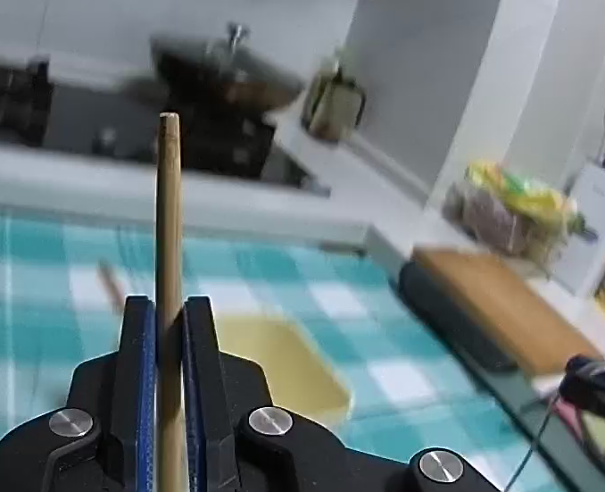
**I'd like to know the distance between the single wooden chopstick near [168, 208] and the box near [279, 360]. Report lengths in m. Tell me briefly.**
About 0.345 m.

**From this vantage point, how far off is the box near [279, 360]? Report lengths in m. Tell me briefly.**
About 0.468 m from the camera.

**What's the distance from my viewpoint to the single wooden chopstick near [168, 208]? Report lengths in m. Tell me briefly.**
Looks like 0.140 m.

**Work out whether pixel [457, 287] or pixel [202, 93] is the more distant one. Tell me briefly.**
Pixel [202, 93] is further away.

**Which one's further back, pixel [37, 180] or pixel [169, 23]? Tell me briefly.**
Pixel [169, 23], it's more distant.

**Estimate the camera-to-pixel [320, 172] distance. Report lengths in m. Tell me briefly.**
That's 1.130 m.

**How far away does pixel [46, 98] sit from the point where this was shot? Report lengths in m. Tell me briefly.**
Roughly 0.838 m.

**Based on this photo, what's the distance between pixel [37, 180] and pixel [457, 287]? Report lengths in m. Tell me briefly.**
I get 0.608 m.

